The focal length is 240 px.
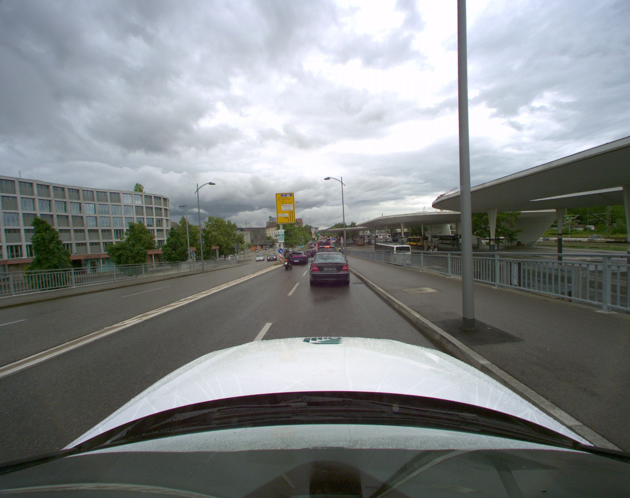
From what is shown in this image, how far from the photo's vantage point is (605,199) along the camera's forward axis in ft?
66.2

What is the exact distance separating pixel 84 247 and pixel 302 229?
59.5 meters

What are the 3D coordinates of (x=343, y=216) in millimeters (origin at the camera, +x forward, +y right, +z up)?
(23872, 2451, 3079)

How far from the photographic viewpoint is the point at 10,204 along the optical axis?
5305 cm

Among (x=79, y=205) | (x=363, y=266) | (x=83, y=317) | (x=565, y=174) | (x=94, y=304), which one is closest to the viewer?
(x=83, y=317)

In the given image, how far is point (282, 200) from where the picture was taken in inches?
1150

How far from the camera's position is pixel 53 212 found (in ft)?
194

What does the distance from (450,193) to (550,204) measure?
544 inches

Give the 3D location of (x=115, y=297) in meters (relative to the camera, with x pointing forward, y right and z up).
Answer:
(9.40, -8.12, -1.96)

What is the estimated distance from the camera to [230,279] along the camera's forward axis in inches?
535

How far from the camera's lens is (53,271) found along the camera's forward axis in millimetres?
12508

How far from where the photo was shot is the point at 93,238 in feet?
217

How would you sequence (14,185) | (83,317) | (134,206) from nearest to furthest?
(83,317) < (14,185) < (134,206)

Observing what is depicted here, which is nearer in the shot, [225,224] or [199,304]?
[199,304]

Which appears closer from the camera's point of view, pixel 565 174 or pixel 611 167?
pixel 611 167

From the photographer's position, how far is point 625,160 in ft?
27.7

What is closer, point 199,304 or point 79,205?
point 199,304

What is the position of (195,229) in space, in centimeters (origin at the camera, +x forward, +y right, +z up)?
(5892, -3102, 437)

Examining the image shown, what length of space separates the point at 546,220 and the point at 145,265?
221 feet

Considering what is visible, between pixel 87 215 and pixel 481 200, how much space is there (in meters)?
89.9

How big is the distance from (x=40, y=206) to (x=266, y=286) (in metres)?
82.2

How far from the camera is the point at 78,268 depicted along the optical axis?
12.9 meters

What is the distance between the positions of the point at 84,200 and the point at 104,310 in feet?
278
